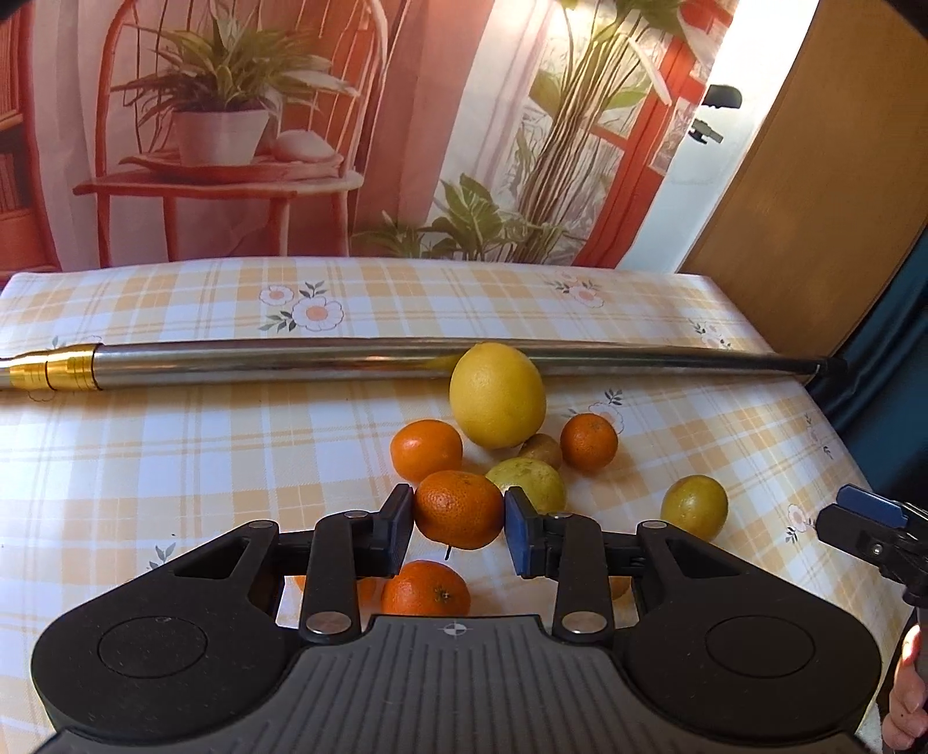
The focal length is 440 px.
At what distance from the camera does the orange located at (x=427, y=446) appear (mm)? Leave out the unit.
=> 222
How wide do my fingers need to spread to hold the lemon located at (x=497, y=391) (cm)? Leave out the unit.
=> 5.4
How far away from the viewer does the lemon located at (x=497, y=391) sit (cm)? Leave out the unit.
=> 23.6
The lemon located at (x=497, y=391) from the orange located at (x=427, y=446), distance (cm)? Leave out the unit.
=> 4.9
